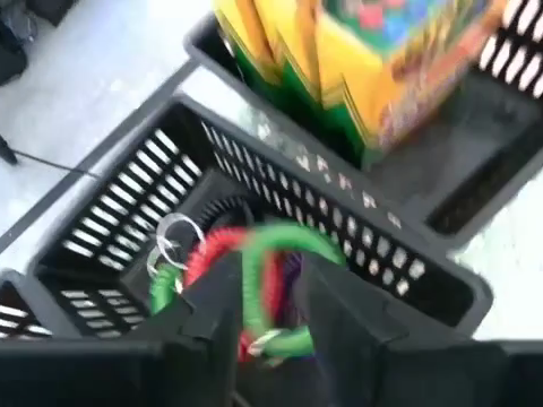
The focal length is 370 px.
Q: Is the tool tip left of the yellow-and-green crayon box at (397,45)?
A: Yes
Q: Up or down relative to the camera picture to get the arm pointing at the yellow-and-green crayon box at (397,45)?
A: Up
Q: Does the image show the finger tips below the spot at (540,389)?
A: No
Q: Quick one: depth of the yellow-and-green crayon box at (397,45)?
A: 0.107 m
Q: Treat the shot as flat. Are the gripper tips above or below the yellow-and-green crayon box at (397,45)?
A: Below
